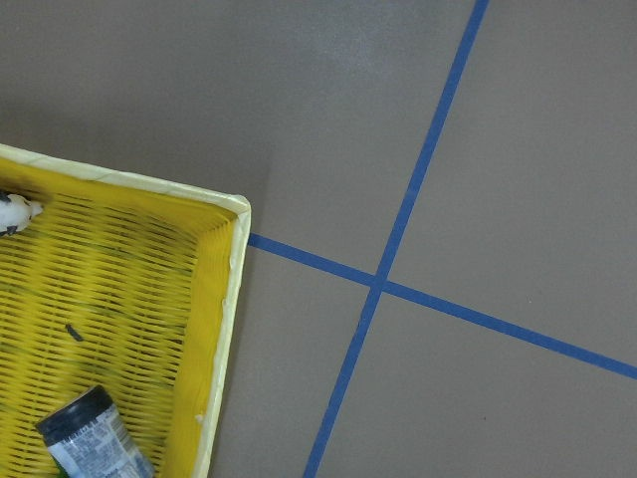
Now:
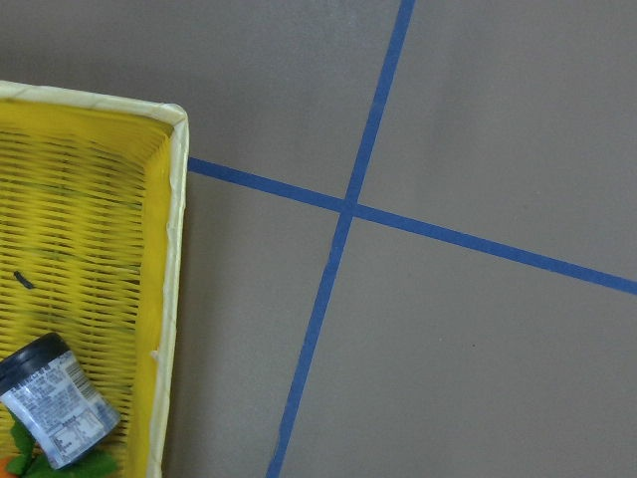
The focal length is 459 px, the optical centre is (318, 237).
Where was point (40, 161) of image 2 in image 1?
[101, 224]
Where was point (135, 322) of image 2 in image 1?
[175, 379]
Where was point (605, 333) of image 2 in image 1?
[606, 414]
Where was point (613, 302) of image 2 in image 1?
[615, 385]
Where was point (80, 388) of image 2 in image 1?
[122, 442]
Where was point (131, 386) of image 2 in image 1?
[165, 439]
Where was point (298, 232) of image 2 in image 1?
[330, 303]
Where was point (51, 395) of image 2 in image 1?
[97, 449]
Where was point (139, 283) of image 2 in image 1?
[182, 343]
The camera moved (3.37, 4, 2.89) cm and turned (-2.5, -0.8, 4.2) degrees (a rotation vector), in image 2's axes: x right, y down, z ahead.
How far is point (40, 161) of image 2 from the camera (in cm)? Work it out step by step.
Match in image 1: (101, 224)
Lens distortion: small
With the camera's turn undone = (101, 224) rotated by (2.5, 0.8, -4.2) degrees = (107, 220)
Parallax in x = 107 - 40 = 67 px
Pixels from centre = 107 - 318 = -211 px
Depth = (focal length * move right - pixels from centre * move ahead) / parallax = (459 * 3.37 - (-211) * 2.89) / 67 = (1546.83 - (-609.79)) / 67 = 2156.62 / 67 = 32.2 cm
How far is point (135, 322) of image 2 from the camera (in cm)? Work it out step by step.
Match in image 1: (175, 379)
Lens distortion: small
With the camera's turn undone = (175, 379) rotated by (2.5, 0.8, -4.2) degrees = (194, 366)
Parallax in x = 194 - 135 = 59 px
Pixels from centre = 194 - 318 = -124 px
Depth = (focal length * move right - pixels from centre * move ahead) / parallax = (459 * 3.37 - (-124) * 2.89) / 59 = (1546.83 - (-358.36)) / 59 = 1905.19 / 59 = 32.3 cm
